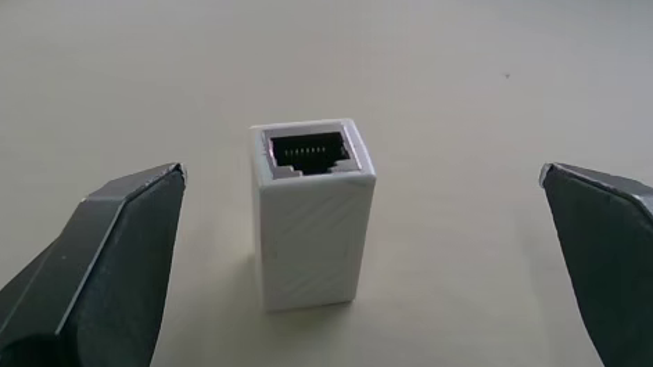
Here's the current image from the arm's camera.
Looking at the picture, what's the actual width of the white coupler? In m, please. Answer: 0.022 meters or so.
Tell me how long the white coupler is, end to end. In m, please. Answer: Roughly 0.040 meters.
